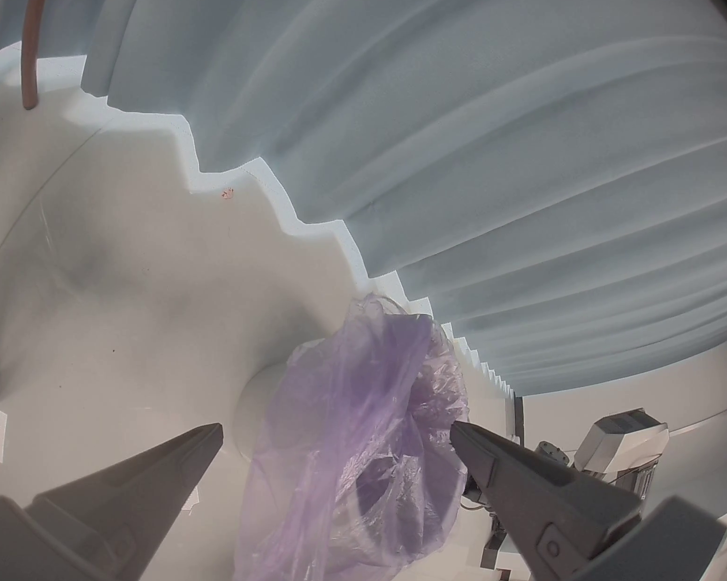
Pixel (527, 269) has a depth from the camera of 61.5 centimetres.
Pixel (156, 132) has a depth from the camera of 27.7 centimetres.
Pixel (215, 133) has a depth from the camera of 25.8 centimetres.
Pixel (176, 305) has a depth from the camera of 26.0 centimetres.
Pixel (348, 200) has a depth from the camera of 44.2 centimetres.
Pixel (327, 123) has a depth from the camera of 34.7 centimetres.
